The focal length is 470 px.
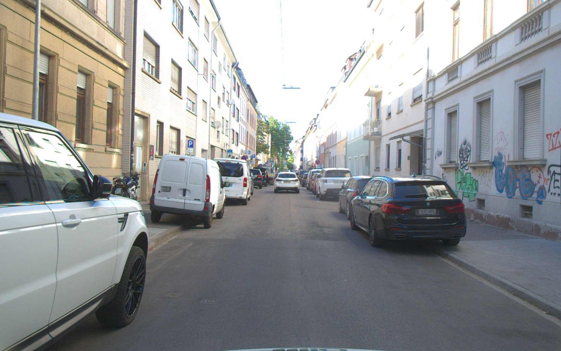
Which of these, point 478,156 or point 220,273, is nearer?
point 220,273

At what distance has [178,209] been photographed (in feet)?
39.7

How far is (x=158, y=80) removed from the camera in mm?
20187

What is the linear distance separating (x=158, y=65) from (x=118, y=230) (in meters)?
17.8

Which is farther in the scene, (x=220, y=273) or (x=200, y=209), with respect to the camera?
(x=200, y=209)

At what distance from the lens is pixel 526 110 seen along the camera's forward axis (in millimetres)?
12219

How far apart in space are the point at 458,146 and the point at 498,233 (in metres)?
5.45

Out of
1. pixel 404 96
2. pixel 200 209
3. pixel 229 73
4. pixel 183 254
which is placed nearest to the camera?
pixel 183 254

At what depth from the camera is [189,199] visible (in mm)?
12192

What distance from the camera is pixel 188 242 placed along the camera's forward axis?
399 inches

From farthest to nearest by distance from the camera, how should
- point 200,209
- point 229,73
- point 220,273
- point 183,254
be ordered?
point 229,73 → point 200,209 → point 183,254 → point 220,273

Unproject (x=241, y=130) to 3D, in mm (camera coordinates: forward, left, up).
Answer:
(61128, 5702, 5261)

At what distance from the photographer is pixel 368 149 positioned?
34.7 metres

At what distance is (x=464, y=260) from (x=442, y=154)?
10.6 metres

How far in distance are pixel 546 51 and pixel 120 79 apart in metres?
13.1

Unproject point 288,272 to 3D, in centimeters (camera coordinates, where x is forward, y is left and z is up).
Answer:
(717, -5, -145)

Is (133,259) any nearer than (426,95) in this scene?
Yes

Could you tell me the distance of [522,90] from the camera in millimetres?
12263

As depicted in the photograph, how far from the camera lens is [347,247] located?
963 cm

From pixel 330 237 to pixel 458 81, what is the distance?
28.6 ft

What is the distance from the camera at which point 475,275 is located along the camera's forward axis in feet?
24.7

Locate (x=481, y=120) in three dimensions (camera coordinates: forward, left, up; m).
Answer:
(15.01, -6.27, 1.56)

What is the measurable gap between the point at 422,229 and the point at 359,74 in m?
32.4
